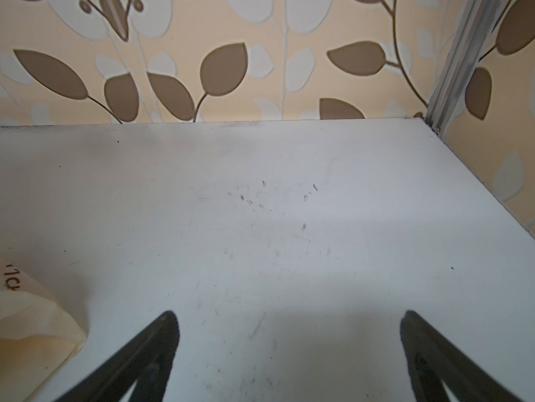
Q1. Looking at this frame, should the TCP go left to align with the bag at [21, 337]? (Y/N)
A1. Y

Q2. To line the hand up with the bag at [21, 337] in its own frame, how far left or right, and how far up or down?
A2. left by 0.190 m and down by 0.068 m

